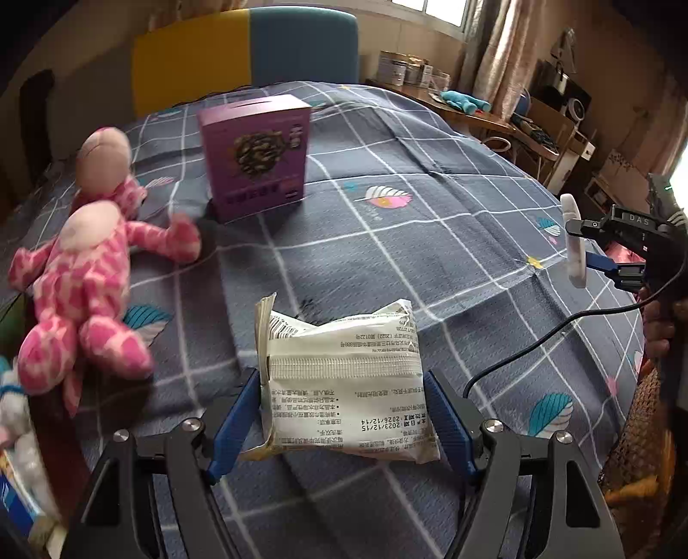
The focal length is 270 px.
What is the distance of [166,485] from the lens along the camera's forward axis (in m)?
0.112

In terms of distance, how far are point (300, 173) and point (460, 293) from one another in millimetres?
206

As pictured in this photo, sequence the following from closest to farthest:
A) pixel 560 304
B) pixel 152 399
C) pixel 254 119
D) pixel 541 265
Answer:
pixel 152 399 → pixel 254 119 → pixel 560 304 → pixel 541 265

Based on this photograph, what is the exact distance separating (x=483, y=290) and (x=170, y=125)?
2.182ft

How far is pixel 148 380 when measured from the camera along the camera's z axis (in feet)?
0.494

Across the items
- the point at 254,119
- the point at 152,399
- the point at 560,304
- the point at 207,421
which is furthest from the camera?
the point at 560,304

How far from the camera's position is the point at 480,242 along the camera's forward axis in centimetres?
29.1

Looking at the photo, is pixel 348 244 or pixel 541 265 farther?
pixel 541 265

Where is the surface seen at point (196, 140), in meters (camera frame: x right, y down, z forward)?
(-0.285, -0.313, 0.391)

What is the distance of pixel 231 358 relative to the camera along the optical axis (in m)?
0.172

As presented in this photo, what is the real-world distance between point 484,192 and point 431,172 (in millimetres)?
102

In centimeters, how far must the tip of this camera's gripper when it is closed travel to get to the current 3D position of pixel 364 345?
2.7

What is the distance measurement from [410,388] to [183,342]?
164 millimetres

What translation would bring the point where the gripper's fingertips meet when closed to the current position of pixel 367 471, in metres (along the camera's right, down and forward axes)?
(0.016, 0.071, 0.007)

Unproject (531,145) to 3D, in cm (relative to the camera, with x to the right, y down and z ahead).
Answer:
(112.3, -91.7, 105.6)

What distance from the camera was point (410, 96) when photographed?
2.386ft

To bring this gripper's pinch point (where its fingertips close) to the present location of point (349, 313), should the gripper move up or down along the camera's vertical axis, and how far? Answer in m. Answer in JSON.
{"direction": "up", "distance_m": 0.024}

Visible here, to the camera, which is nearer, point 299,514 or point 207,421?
point 207,421

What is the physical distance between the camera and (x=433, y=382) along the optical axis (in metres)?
0.098

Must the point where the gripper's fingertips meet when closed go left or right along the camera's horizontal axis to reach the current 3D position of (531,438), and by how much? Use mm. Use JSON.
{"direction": "right", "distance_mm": 62}

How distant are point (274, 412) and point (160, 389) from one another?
0.391 feet

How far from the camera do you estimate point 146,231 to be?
0.673 ft

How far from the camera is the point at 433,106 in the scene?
0.672m

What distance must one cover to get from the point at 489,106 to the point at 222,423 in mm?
1143

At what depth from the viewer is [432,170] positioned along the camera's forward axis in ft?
1.235

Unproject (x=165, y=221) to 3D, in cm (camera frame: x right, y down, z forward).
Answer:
(-19.1, -8.6, 23.2)

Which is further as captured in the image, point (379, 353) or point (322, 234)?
point (322, 234)
